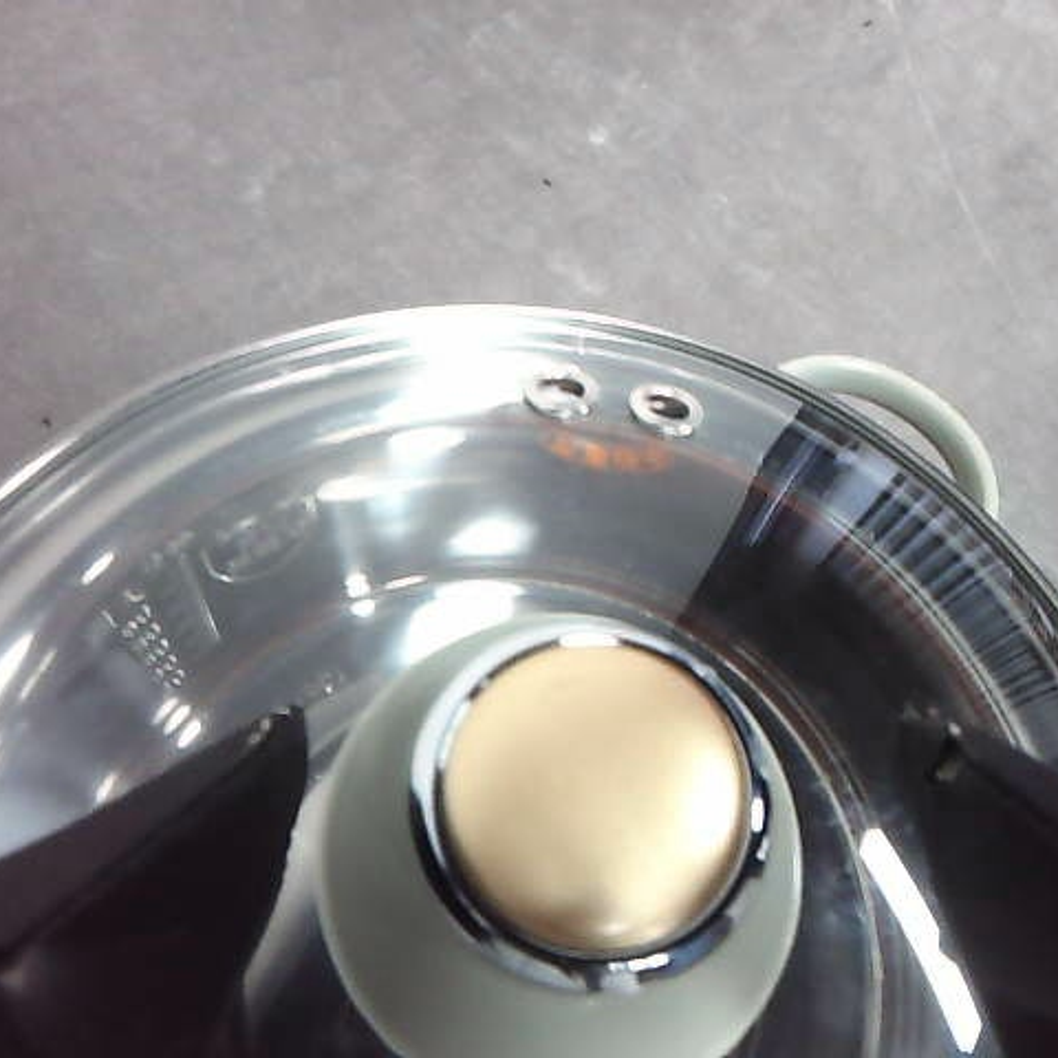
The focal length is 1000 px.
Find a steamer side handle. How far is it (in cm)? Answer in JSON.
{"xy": [918, 406], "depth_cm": 26.2}
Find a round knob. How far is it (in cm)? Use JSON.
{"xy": [587, 805], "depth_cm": 12.9}
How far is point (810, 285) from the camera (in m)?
0.443
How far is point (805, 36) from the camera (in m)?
0.531
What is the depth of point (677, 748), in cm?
13.3
